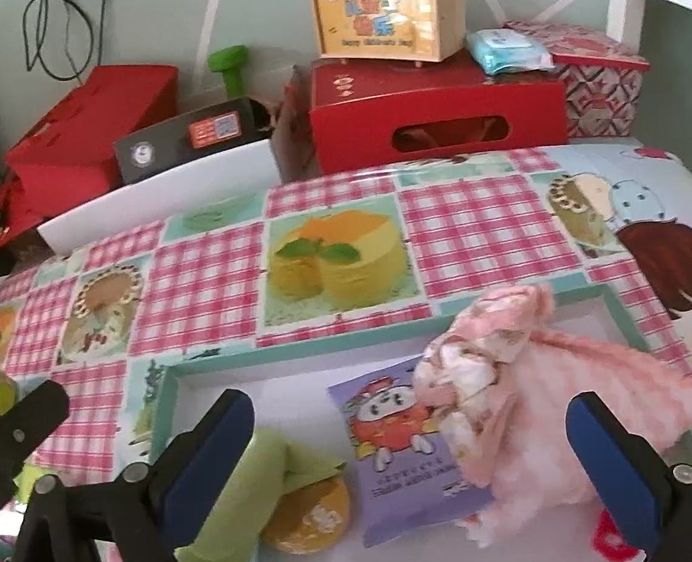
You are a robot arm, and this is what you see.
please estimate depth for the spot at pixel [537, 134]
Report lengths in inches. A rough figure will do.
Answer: 17
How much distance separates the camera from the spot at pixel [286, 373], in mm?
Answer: 236
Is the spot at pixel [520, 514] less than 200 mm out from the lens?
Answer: yes
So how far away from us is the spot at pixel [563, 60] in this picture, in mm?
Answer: 397
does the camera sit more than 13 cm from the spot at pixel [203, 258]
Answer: yes
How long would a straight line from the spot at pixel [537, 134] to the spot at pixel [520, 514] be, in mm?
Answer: 456
